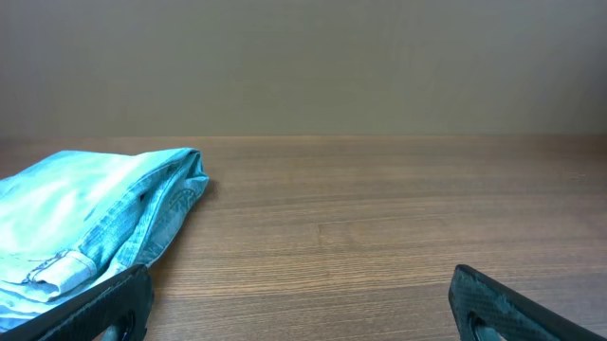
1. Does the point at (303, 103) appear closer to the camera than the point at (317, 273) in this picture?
No.
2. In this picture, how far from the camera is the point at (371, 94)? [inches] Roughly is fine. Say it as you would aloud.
Twenty-three inches.
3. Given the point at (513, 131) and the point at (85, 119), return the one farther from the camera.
The point at (513, 131).
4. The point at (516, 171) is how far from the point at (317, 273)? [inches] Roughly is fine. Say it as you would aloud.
Seventeen inches.
